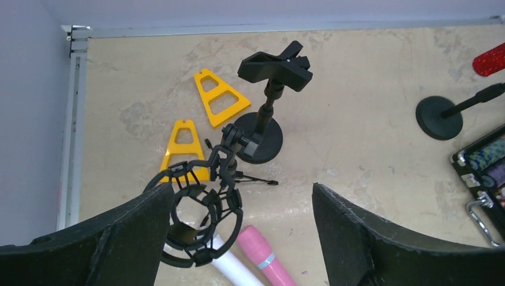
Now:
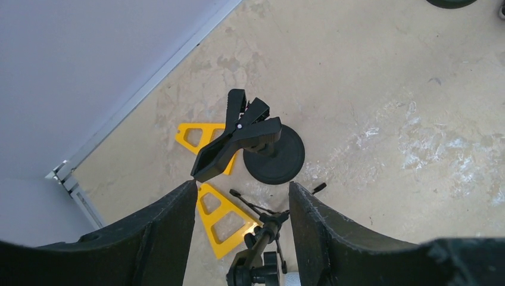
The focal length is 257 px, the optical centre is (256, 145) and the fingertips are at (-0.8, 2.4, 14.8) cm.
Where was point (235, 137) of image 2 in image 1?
[282, 63]
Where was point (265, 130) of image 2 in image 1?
[304, 75]
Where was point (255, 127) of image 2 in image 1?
[299, 68]
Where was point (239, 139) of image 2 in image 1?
[284, 67]
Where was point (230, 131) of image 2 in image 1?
[280, 58]
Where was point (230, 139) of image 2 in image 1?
[277, 61]
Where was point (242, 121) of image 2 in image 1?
[291, 60]
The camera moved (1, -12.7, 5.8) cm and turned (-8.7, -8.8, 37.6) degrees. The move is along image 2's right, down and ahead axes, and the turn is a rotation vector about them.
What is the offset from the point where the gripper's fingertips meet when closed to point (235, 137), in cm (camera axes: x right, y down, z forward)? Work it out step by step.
In image 1: (282, 63)
Lens distortion: small
With the camera's turn undone = (282, 63) rotated by (8.7, 8.8, -37.6) degrees = (249, 7)
Disparity in y = 7 - 137 = -130 px
Pixels from centre = 7 - 145 = -138 px
Depth = (focal length × move down - pixels from centre × move ahead) / disparity = (257 × (-12.7) - (-138) × 5.8) / (-130) = (-3263.9 - (-800.4)) / (-130) = -2463.5 / (-130) = 18.9 cm
Right of the camera = (x - centre x) × depth / focal length = (235 - 256) × 18.9 / 257 = -1.5 cm
Down from the camera = (y - centre y) × depth / focal length = (137 - 145) × 18.9 / 257 = -0.6 cm
Offset = (right, down, depth) - fingertips = (-1.5, -0.6, 18.9) - (-0.8, 2.4, 14.8) = (-0.7, -3.0, 4.1) cm
Would the fingertips close on that exact spot? no
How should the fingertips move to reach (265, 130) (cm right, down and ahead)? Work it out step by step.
In image 1: (304, 75)
Lens distortion: small
With the camera's turn undone = (304, 75) rotated by (8.7, 8.8, -37.6) degrees = (276, 1)
Disparity in y = 1 - 130 = -129 px
Pixels from centre = 1 - 145 = -144 px
Depth = (focal length × move down - pixels from centre × move ahead) / disparity = (257 × (-12.7) - (-144) × 5.8) / (-129) = (-3263.9 - (-835.2)) / (-129) = -2428.7 / (-129) = 18.8 cm
Right of the camera = (x - centre x) × depth / focal length = (265 - 256) × 18.8 / 257 = 0.7 cm
Down from the camera = (y - centre y) × depth / focal length = (130 - 145) × 18.8 / 257 = -1.1 cm
Offset = (right, down, depth) - fingertips = (0.7, -1.1, 18.8) - (-0.8, 2.4, 14.8) = (1.5, -3.5, 4.0) cm
Would the fingertips close on that exact spot? no
